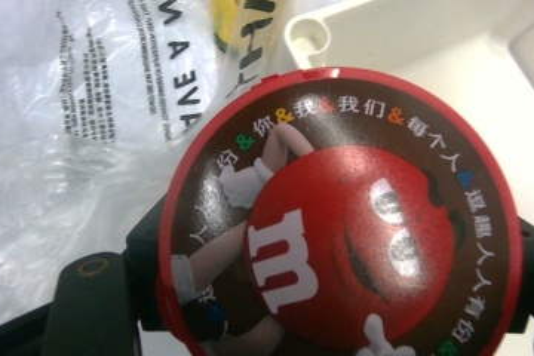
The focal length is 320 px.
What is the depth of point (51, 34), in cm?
20.1
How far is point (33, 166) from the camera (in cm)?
16.1
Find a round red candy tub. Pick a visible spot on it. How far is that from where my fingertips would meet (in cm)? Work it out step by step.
Where the fingertips would meet: at (315, 196), depth ≈ 11.2 cm
Round red candy tub: at (340, 215), depth ≈ 5.3 cm
Ahead = object depth − fingertip depth = 5.3 − 11.2 = -5.9 cm
Right of the fingertips ≈ -0.1 cm
Down from the fingertips ≈ 0.0 cm
Straight-line distance = √(ahead² + right² + down²) = √((-5.9)² + (-0.1)² + 0.0²) = 5.9 cm
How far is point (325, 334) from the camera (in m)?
0.052
